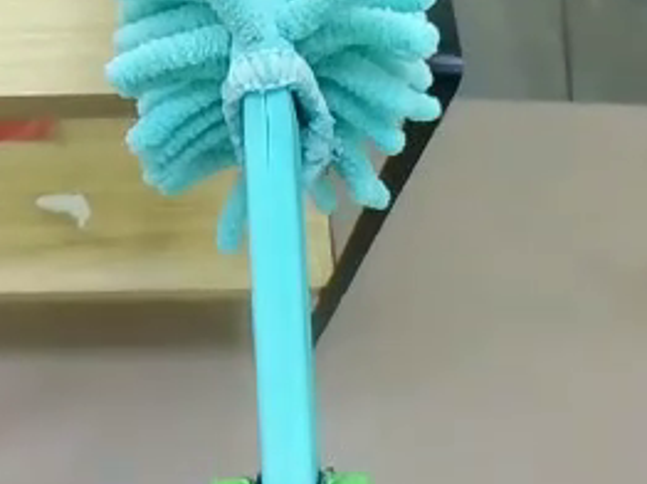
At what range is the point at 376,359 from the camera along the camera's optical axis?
1.935 feet

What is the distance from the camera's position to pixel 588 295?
2.079 feet

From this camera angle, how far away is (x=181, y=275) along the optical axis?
1.375 ft

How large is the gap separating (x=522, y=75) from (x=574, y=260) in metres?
1.21

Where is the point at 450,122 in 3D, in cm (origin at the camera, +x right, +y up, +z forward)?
(9.6, 9.0, 66.8)

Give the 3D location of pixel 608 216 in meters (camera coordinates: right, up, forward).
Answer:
(0.217, 0.020, 0.661)

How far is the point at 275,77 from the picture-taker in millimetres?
151

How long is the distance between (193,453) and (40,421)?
0.10 meters

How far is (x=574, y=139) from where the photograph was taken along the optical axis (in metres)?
0.68

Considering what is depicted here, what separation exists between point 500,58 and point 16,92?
5.370 feet

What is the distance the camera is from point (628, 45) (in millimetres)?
1869

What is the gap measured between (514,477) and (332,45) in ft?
1.55

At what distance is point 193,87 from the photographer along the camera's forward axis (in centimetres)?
16.2

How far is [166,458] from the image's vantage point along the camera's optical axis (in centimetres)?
54.3

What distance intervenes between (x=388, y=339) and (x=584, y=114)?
252 millimetres

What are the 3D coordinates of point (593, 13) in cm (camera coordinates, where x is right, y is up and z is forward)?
(60.1, 50.1, 188.3)

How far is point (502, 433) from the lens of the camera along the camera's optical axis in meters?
0.58

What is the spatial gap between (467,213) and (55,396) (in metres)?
0.31
